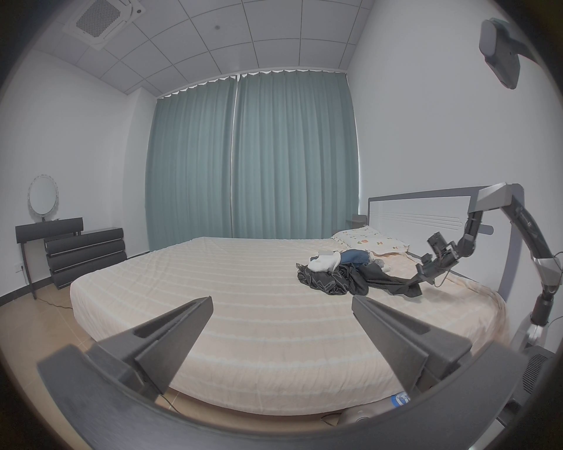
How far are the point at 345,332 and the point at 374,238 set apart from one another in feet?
2.956

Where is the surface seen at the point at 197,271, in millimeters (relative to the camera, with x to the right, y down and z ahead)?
(-462, 258, 752)

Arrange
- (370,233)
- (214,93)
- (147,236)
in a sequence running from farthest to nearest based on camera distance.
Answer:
(147,236)
(214,93)
(370,233)

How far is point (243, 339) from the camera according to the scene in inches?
13.21

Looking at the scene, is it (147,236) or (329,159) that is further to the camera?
(147,236)

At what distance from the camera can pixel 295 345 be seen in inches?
12.66

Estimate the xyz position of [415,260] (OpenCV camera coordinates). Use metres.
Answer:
(0.867, 0.230, 0.764)

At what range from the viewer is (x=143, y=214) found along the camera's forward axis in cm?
202.3

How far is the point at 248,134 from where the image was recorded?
1855 mm

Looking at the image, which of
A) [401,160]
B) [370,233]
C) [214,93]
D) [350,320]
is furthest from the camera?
[214,93]

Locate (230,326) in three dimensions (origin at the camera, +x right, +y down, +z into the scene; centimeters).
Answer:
(-14.8, 29.8, 38.2)

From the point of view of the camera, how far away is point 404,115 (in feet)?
2.628

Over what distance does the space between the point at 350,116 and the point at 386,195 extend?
1.338m

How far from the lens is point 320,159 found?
1854 millimetres

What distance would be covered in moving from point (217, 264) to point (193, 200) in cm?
156.2

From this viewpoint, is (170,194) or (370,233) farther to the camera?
(170,194)

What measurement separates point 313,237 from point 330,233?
23.7cm

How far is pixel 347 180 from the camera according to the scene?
6.166ft

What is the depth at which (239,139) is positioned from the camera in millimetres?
1872

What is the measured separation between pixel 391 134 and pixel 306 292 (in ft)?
4.769

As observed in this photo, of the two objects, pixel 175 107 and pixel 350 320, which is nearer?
pixel 350 320

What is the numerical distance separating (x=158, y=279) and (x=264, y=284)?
53.9 centimetres

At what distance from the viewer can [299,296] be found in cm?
55.3
